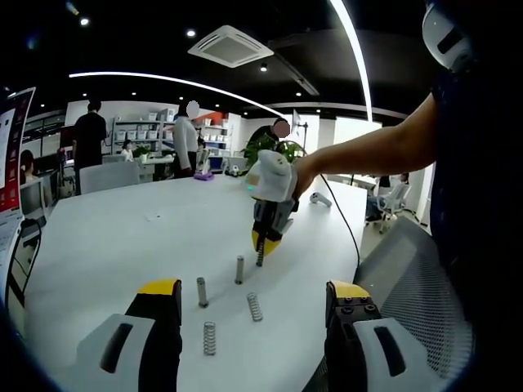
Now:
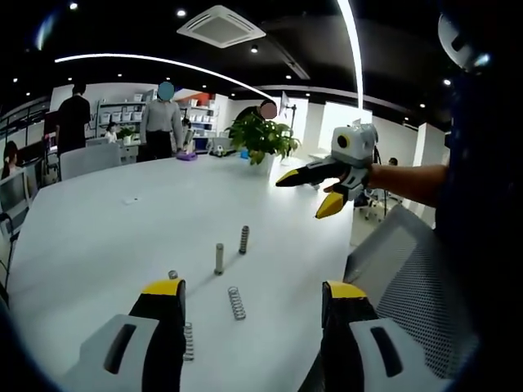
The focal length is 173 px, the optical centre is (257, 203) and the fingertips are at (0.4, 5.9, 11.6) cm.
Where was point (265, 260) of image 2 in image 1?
[281, 271]
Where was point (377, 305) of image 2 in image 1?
[380, 307]
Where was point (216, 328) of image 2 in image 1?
[237, 329]
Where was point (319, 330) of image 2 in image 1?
[324, 330]
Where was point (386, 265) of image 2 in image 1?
[390, 272]
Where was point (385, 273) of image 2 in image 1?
[388, 280]
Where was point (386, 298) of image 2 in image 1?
[388, 303]
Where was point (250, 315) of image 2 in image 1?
[267, 317]
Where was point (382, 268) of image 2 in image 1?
[385, 275]
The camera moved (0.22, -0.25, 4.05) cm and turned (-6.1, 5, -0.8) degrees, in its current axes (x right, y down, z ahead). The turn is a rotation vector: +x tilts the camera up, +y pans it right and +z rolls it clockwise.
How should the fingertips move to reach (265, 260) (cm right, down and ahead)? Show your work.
Same point in image 1: (281, 271)
Lens distortion: too large to triangulate
Depth: about 31.9 cm
Right of the camera: about 1.7 cm
Down from the camera: about 11.1 cm
Offset = (right, down, depth) - fingertips = (1.7, 11.1, 31.9) - (0.4, 5.9, 11.6) = (1.3, 5.2, 20.3) cm
Is that point where the fingertips would close? no
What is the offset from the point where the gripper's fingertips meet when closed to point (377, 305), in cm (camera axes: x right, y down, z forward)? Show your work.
Same point in image 1: (380, 307)
Lens distortion: too large to triangulate
Depth: about 18.6 cm
Right of the camera: about 18.8 cm
Down from the camera: about 15.9 cm
Offset = (right, down, depth) - fingertips = (18.8, 15.9, 18.6) - (0.4, 5.9, 11.6) = (18.4, 10.0, 7.0) cm
Is that point where the fingertips would close? no
